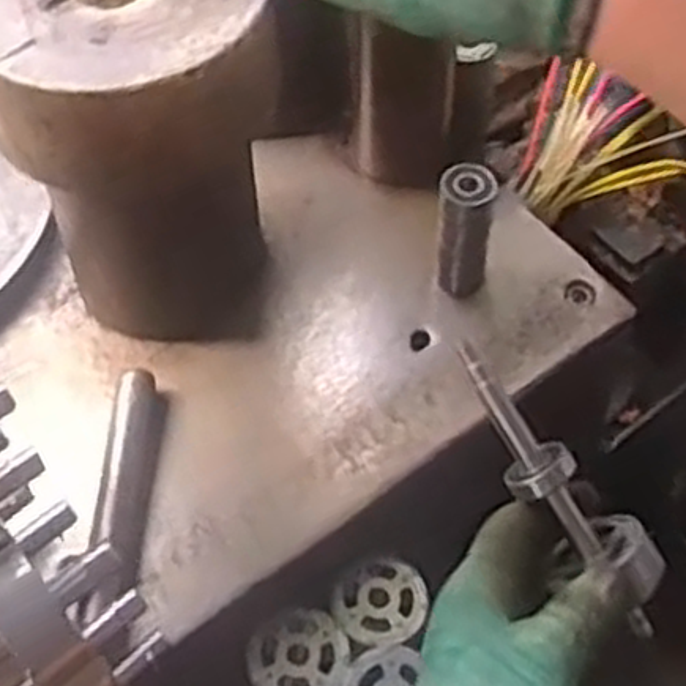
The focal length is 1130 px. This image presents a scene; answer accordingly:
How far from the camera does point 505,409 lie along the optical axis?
52.0 cm

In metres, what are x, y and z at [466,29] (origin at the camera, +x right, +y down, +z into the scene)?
(0.047, -0.119, 0.418)

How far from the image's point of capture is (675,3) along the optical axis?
0.38 m

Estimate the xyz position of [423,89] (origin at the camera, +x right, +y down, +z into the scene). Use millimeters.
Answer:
(50, -158, 692)

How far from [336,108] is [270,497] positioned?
0.28 m

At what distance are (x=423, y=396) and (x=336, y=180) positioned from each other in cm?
16.9

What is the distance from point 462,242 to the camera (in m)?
0.65

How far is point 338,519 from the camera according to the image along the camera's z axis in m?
0.61

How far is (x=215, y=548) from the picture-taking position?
23.50 inches

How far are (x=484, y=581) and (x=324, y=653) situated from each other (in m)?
0.14

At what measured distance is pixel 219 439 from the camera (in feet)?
2.04

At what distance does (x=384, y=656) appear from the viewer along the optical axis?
61.0 centimetres

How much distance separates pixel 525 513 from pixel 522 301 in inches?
7.45

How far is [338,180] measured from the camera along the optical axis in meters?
0.73

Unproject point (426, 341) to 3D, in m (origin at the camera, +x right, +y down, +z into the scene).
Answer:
(0.049, -0.002, 0.667)

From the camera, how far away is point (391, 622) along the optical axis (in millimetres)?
625
